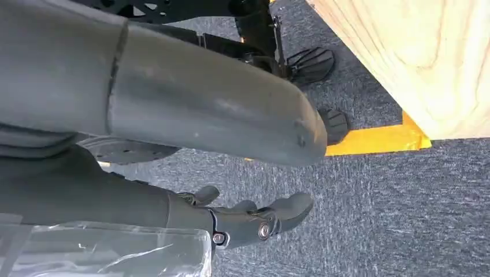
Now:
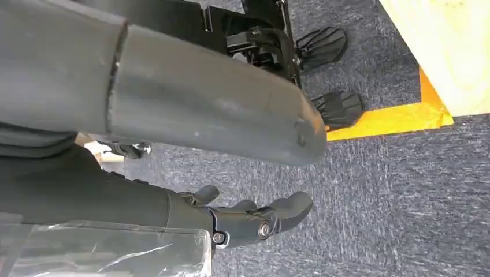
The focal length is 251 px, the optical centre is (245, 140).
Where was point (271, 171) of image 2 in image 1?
[258, 183]
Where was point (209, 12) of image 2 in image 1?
[204, 40]
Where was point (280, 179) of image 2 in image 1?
[267, 191]
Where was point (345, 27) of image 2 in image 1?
[333, 48]
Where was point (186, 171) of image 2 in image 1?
[174, 180]
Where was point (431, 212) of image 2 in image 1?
[410, 229]
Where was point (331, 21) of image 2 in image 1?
[320, 42]
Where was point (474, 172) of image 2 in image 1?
[449, 193]
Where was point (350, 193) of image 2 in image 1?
[334, 208]
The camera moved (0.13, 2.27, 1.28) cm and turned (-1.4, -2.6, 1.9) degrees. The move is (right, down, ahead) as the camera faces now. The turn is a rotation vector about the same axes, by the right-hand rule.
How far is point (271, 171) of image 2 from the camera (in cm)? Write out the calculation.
Match in image 1: (258, 183)
Lens distortion: small
Corrected for the turn = (258, 183) rotated by (1.4, 2.6, -1.9) degrees = (271, 176)
Shift in y = 176 - 171 = 5 px, too small to triangulate
Depth by eye ~ 86.1 cm
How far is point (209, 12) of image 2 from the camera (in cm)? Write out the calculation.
Match in image 1: (204, 40)
Lens distortion: small
Corrected for the turn = (204, 40) rotated by (1.4, 2.6, -1.9) degrees = (212, 35)
Shift in y = 35 - 12 = 23 px
Pixels from centre = 35 - 140 = -105 px
Depth = (focal length * move down - pixels from centre * move ahead) / shift = (251 * 2.27 - (-105) * 1.28) / 23 = (569.77 - (-134.4)) / 23 = 704.17 / 23 = 30.6 cm
